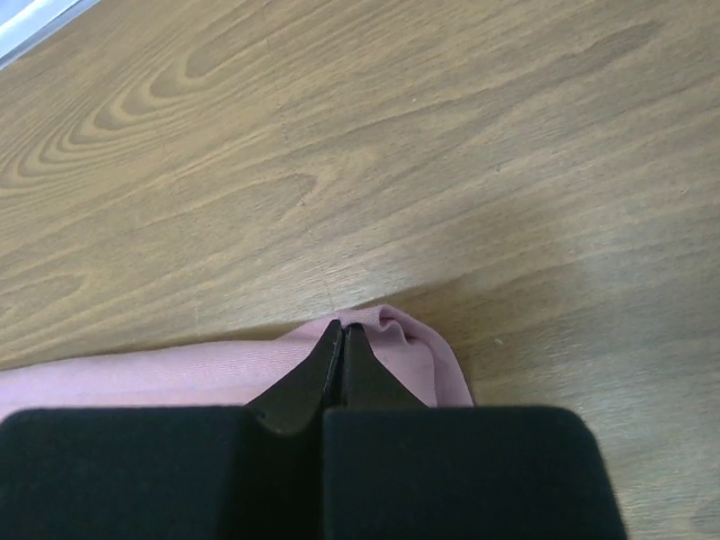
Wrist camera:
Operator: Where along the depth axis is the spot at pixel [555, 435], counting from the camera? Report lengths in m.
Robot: Roughly 0.033 m.
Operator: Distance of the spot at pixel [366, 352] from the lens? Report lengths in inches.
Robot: Roughly 4.5 in.
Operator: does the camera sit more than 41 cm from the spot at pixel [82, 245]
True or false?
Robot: False.
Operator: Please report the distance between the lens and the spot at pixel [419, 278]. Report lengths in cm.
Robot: Roughly 17.8 cm.
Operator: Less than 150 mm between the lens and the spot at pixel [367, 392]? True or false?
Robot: True.
